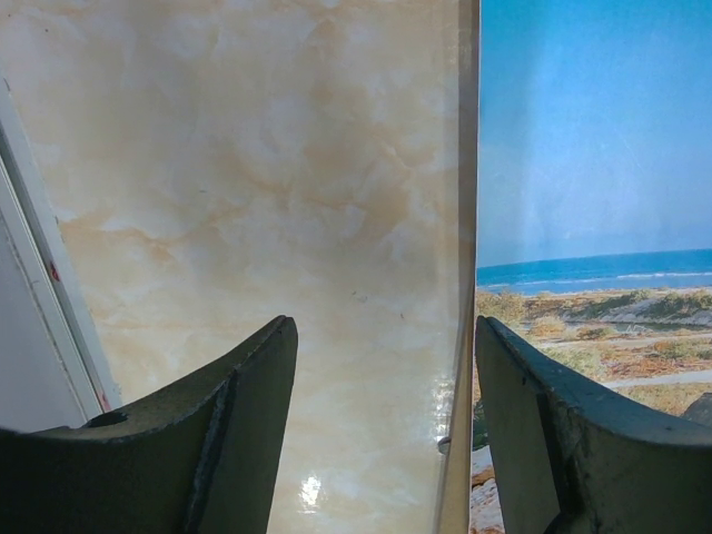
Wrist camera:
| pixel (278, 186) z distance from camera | 0.157 m |
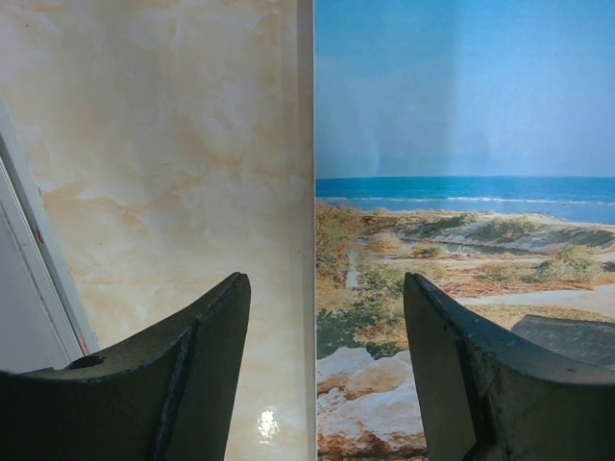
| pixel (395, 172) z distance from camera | 0.153 m |
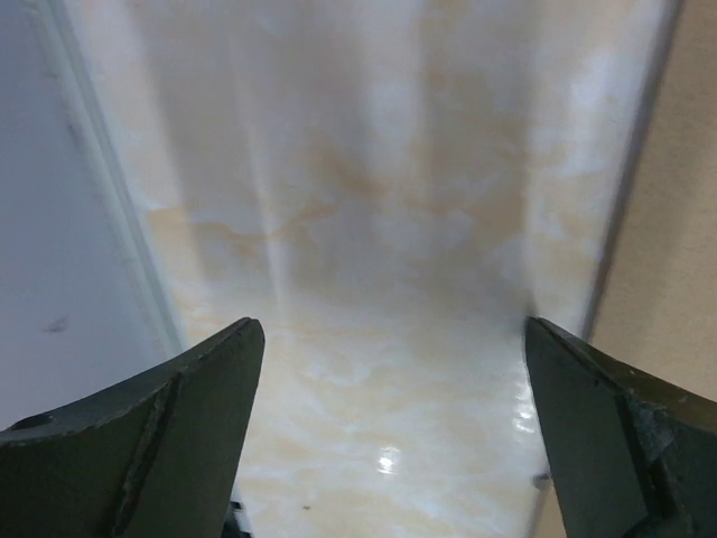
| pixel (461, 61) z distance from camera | 0.114 m |
